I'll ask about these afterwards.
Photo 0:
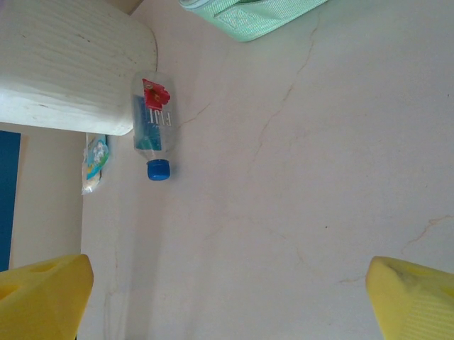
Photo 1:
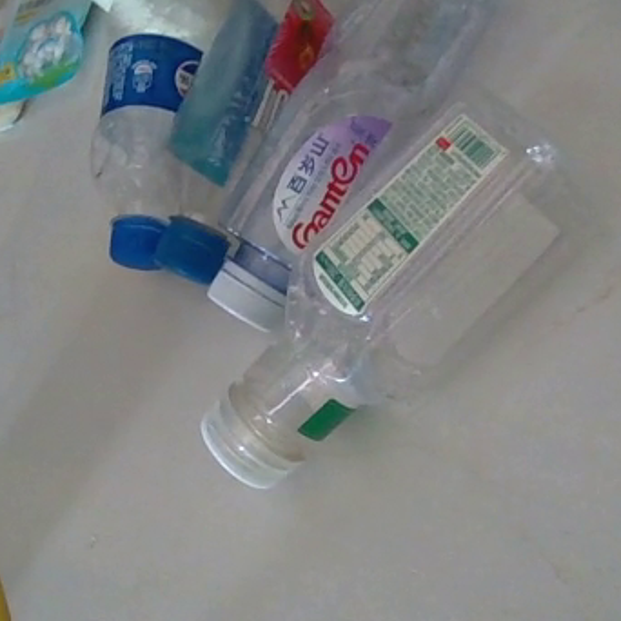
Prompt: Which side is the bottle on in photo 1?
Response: Right.

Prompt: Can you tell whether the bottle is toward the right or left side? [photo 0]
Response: Left.

